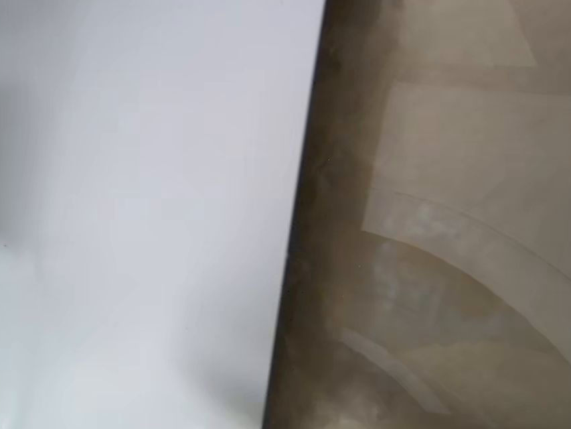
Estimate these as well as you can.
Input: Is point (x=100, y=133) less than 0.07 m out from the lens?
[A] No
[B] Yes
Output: A
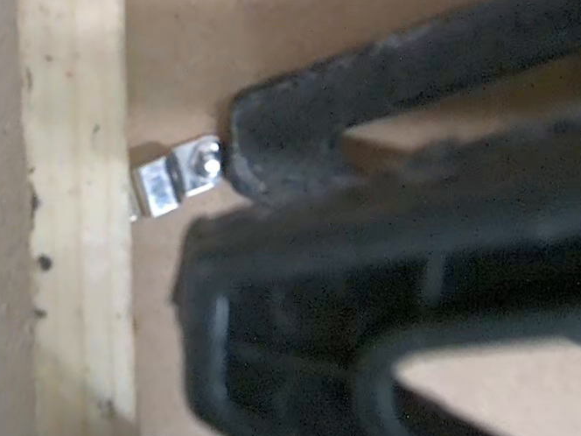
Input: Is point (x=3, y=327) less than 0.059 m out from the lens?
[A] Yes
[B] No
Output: B
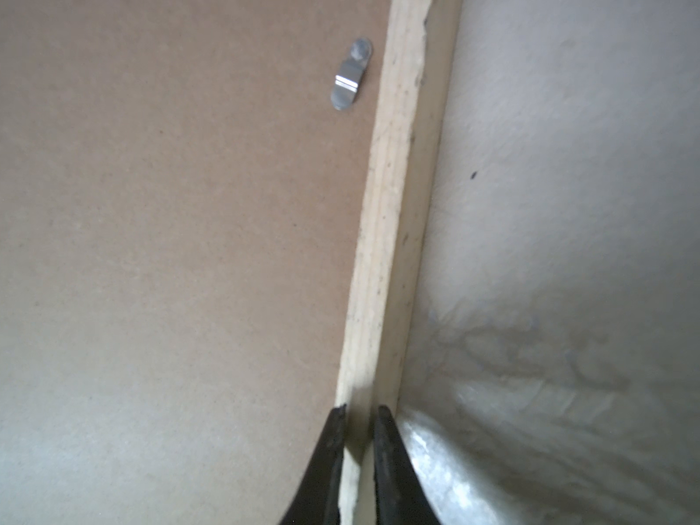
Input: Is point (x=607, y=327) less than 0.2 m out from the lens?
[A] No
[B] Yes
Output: B
